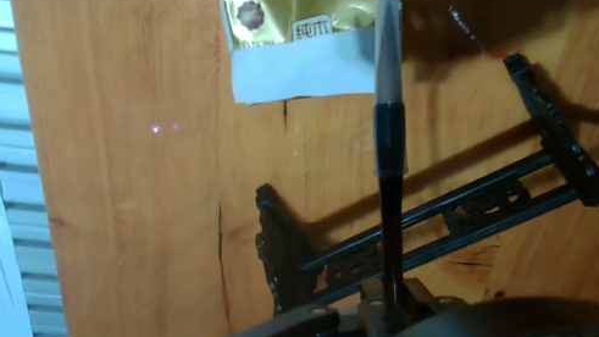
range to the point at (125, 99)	48 cm
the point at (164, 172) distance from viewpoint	51 cm
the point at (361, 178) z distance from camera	51 cm
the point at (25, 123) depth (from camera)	49 cm
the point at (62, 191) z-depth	53 cm
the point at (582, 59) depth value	45 cm
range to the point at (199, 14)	44 cm
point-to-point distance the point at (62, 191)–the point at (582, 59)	47 cm
